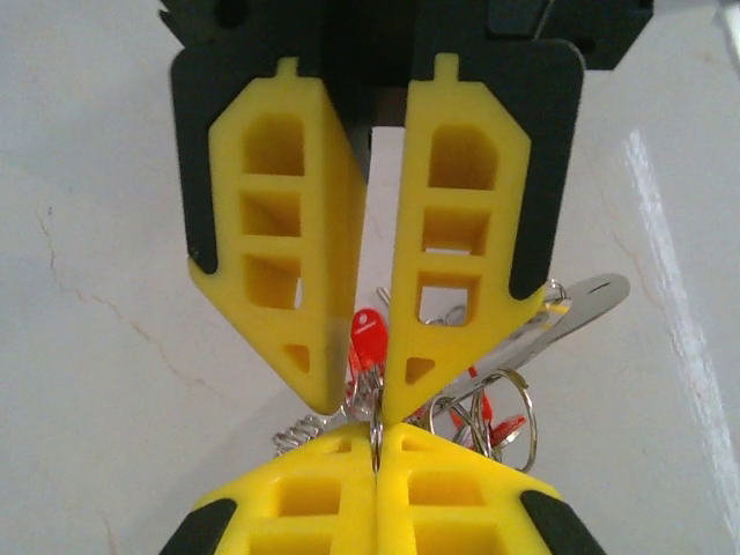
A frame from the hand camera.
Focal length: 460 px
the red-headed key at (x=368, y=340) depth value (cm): 26.4
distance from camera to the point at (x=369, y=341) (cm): 26.4
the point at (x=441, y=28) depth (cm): 6.7
